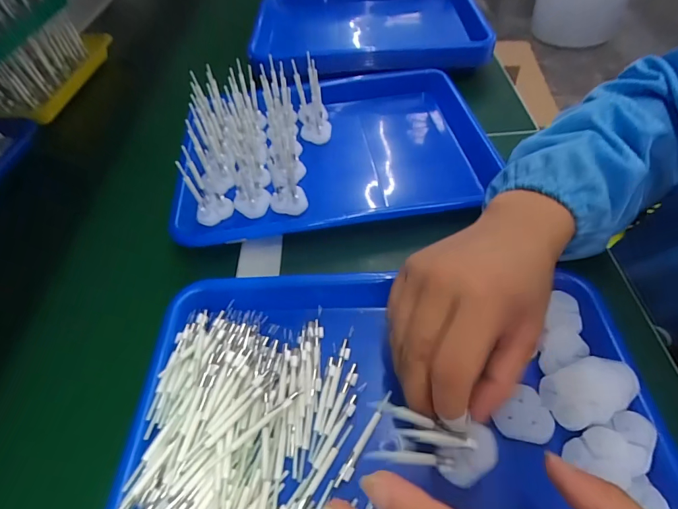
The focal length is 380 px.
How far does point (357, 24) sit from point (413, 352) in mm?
599

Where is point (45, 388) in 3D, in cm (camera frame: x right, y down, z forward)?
(-52.9, 24.2, 68.1)

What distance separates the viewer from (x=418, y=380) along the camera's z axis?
0.218m

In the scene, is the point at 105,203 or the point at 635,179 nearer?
the point at 635,179

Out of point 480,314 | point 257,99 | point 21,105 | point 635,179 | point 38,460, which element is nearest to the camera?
point 480,314

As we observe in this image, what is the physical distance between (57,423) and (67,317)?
190 mm

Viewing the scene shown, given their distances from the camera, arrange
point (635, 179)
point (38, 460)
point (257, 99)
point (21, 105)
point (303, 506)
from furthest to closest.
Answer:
1. point (38, 460)
2. point (21, 105)
3. point (257, 99)
4. point (635, 179)
5. point (303, 506)

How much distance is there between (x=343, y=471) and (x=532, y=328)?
0.483ft

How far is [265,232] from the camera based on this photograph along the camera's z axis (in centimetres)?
34.9

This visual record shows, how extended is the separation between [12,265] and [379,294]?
686 millimetres

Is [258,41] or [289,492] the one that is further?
[258,41]

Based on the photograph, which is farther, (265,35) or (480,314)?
(265,35)

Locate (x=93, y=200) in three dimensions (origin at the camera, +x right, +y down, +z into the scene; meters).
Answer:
(-0.439, -0.097, 0.674)

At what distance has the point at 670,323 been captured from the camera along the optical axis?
31.2cm

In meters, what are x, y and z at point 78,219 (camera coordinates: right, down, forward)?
(-0.465, -0.063, 0.673)

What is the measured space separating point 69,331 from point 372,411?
68.0cm

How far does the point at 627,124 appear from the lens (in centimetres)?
28.2

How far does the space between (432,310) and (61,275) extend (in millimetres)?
728

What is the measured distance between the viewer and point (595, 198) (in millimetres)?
255

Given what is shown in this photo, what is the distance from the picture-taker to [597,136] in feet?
0.879

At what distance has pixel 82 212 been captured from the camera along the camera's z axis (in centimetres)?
67.1

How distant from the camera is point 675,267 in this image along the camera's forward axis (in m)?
0.299

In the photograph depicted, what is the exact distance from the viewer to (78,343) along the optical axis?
0.703 meters
